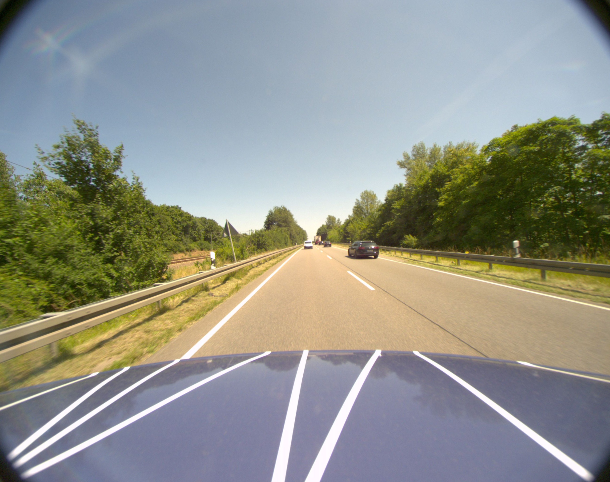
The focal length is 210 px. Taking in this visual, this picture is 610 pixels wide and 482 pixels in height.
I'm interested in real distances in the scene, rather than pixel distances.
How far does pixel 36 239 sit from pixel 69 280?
163 centimetres

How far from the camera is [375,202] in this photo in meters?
77.0

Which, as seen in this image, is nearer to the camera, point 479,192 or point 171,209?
point 479,192

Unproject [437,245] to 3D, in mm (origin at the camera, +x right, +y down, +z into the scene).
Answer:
(13533, 259, 22085)

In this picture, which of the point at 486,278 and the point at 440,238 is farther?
the point at 440,238

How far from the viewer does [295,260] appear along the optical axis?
18.6m

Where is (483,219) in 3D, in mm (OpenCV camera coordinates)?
(13110, -1778, 15866)

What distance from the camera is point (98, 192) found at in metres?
7.32

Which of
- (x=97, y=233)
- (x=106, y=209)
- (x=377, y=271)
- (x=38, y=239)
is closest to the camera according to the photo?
(x=38, y=239)

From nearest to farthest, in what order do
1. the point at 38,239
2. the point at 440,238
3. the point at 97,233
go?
the point at 38,239 < the point at 97,233 < the point at 440,238

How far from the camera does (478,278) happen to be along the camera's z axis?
8008 mm

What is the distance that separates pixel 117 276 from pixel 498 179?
22532 millimetres

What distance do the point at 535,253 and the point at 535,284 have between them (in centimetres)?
949

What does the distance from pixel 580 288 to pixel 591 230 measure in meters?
9.62

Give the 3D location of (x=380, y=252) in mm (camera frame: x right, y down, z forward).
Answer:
(5211, 626, 14982)

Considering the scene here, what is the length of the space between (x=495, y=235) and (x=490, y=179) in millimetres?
5631

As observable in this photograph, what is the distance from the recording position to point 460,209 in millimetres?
19041

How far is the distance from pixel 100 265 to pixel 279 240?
36.4 m

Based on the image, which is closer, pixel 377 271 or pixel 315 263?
pixel 377 271

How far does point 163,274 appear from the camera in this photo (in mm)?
8061

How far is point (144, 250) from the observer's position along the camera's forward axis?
25.9 feet

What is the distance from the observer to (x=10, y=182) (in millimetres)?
31403

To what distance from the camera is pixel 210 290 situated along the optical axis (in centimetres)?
741
